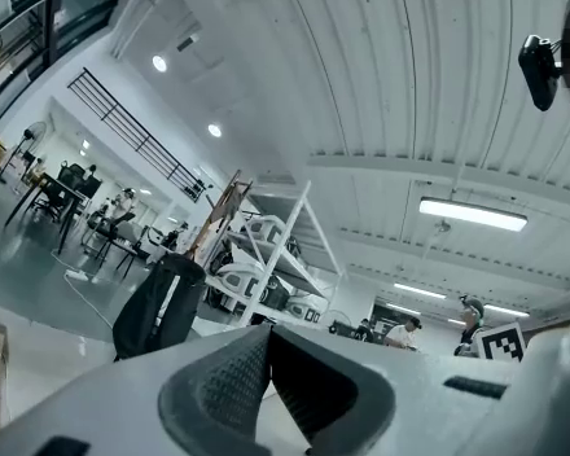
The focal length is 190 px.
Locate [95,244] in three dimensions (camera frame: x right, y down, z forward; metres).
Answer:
(-3.424, 0.294, 2.609)

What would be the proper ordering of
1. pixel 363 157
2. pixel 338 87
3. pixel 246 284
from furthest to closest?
pixel 363 157 > pixel 338 87 > pixel 246 284

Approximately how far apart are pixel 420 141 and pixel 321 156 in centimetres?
112.1

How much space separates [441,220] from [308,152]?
5.911 ft

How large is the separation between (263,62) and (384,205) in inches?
92.60

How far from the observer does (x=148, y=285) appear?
0.745 m

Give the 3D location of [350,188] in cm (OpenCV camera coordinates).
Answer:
(93.6, -56.2, 271.7)

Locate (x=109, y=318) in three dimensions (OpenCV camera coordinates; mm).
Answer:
(-1483, 781, 1200)

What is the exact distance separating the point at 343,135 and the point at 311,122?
1.244 ft

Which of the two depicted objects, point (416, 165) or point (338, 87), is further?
point (416, 165)

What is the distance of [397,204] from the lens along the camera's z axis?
100.34 inches

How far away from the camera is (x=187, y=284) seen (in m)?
0.876

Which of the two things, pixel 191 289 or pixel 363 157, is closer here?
pixel 191 289

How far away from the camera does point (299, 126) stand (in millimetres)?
2103

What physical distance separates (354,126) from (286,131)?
75.7cm

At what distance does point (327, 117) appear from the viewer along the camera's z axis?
187.1 cm

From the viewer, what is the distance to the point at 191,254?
97.3 cm

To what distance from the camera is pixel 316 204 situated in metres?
3.106

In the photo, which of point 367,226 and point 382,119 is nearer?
point 382,119

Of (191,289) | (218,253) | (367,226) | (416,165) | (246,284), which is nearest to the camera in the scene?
(191,289)

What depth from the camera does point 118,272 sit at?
242.3cm

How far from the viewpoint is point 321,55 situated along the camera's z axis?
4.288 feet

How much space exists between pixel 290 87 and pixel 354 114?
0.668 meters
